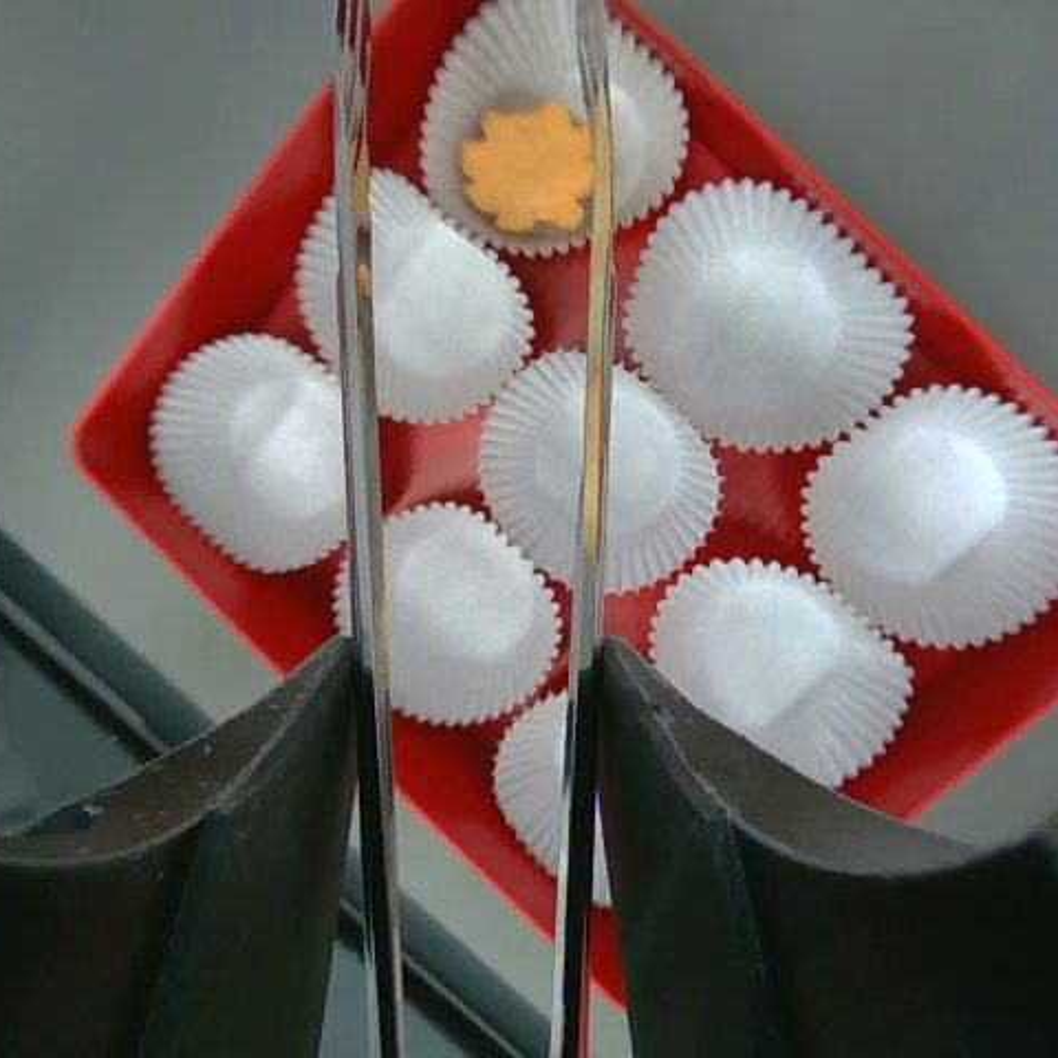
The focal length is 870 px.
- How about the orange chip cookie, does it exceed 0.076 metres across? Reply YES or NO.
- NO
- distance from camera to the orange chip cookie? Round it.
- 0.26 metres
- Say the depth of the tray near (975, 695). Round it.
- 0.25 metres
